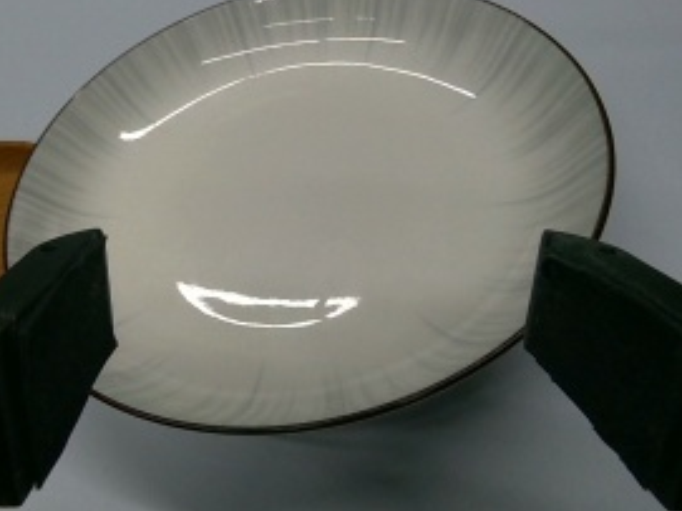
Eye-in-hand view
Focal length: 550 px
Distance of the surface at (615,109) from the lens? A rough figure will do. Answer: Its depth is about 21 centimeters.
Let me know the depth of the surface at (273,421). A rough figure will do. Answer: About 13 centimeters from the camera.
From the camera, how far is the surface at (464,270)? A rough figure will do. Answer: Roughly 16 centimeters from the viewpoint.
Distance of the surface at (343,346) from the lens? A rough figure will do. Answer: 15 centimeters.
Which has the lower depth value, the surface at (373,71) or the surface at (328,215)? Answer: The nearer one is the surface at (328,215).
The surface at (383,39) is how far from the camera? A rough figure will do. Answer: 21 centimeters.
